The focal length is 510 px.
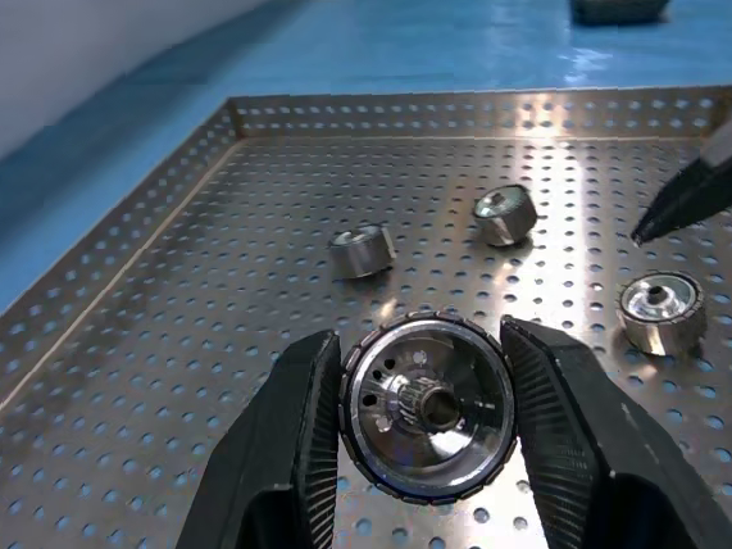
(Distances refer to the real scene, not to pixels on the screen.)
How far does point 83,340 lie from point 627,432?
320 millimetres

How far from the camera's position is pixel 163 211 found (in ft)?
1.253

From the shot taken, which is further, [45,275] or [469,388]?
[45,275]

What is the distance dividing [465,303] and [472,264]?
0.030 metres

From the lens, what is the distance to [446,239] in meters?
0.315

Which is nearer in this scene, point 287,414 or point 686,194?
point 287,414

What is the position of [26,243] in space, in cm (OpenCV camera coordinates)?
(-27.5, -2.5, 40.9)

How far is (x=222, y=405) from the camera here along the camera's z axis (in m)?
0.254

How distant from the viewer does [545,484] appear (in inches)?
3.01

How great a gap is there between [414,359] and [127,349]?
25.0 cm

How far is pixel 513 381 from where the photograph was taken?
92 mm

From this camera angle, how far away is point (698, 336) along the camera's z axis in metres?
0.229

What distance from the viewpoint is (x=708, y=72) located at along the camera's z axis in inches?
16.22

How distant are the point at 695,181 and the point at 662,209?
12 mm

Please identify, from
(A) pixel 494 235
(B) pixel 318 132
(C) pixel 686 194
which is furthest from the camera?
(B) pixel 318 132

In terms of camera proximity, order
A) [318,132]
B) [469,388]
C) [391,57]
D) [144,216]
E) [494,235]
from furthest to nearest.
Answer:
1. [391,57]
2. [318,132]
3. [144,216]
4. [494,235]
5. [469,388]

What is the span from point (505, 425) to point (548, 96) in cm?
33.6

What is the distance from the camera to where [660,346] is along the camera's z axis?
0.757ft

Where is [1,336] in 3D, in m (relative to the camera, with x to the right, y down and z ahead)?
(-0.202, 0.035, 0.279)

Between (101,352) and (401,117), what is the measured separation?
27.6 centimetres

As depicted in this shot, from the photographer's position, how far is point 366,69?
0.541 m

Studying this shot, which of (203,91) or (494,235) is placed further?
(203,91)

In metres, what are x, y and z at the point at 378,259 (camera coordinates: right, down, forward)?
(0.007, -0.008, 0.298)
